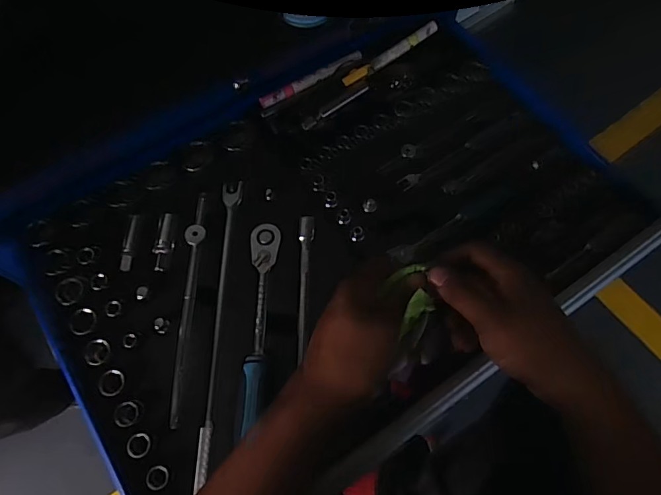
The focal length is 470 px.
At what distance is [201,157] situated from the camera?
20.90 inches

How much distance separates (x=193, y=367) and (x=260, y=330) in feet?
0.238

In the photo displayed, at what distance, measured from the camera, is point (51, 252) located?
0.476m

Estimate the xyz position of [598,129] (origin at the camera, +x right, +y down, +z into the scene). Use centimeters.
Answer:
(29.7, -13.2, 51.8)

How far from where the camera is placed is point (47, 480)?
126.9 cm

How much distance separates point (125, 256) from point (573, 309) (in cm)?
45.4

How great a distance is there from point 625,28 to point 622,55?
26mm

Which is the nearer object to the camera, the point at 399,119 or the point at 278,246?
the point at 278,246

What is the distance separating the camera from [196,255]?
0.495 metres

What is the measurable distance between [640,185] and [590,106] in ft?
0.339

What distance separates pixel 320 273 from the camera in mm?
493

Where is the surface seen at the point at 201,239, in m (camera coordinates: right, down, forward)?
(-0.137, -0.009, 0.498)

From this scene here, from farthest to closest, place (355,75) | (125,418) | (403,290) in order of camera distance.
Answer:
(355,75), (125,418), (403,290)

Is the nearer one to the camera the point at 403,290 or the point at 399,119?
the point at 403,290

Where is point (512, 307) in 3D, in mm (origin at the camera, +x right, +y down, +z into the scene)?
(133, 44, 342)

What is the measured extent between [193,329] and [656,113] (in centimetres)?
51.5

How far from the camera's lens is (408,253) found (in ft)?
1.626

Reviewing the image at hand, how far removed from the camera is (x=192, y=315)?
18.57 inches

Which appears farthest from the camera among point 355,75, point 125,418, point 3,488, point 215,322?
point 3,488

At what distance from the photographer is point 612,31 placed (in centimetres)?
48.7

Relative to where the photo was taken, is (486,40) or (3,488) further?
(3,488)

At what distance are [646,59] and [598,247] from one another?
0.635 ft

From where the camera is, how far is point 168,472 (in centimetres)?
40.7
